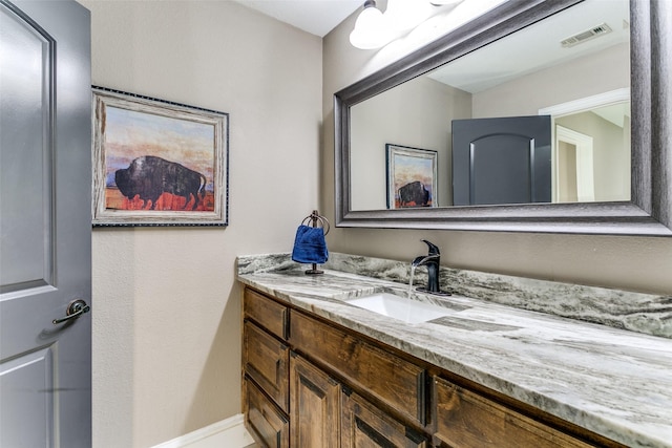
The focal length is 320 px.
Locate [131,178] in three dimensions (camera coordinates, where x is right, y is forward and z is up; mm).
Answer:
(-936, 1462, 207)

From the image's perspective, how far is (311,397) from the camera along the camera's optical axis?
1.16 meters

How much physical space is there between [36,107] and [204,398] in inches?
58.1

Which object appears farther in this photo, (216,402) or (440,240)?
(216,402)

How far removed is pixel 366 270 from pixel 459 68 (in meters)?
1.05

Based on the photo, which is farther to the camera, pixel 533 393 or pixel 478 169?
pixel 478 169

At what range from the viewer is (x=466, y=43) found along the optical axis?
4.15 ft

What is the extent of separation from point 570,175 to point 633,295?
14.9 inches

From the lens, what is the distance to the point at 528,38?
1.10 m

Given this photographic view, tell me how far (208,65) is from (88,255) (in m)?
1.11

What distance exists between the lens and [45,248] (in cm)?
106

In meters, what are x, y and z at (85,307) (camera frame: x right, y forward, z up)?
(-0.92, 1.17, -0.31)

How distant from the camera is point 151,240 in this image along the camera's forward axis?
153 cm

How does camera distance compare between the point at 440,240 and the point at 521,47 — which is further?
the point at 440,240

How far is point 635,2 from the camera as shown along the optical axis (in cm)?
87

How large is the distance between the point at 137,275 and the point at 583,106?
73.6 inches

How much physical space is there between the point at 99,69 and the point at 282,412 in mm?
1683

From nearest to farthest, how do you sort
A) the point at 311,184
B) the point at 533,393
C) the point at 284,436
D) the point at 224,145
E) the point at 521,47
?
1. the point at 533,393
2. the point at 521,47
3. the point at 284,436
4. the point at 224,145
5. the point at 311,184

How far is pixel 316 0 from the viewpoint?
176 cm

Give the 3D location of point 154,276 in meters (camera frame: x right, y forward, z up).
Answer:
(-0.87, 1.54, -0.25)

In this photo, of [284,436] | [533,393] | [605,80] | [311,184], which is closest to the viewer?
[533,393]

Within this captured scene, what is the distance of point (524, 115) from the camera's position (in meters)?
1.13

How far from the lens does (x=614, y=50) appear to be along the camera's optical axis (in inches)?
36.3
